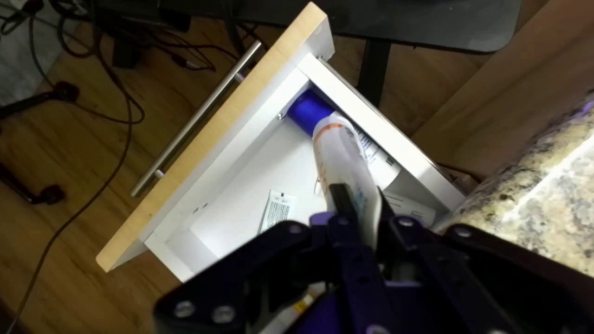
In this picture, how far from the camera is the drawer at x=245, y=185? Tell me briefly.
Approximately 0.382 metres.
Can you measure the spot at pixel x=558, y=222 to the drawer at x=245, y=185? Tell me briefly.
Just about 0.278 metres.
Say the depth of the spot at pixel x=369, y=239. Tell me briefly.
Somewhere near 0.133 metres.
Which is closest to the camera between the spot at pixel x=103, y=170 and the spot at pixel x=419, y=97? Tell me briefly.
Closer: the spot at pixel x=419, y=97
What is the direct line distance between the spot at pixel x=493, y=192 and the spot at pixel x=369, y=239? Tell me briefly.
Somewhere around 0.139 metres.
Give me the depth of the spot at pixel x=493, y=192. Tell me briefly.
Close to 0.226 metres.
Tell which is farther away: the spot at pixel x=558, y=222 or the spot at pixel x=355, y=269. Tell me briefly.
The spot at pixel x=558, y=222 is deeper.
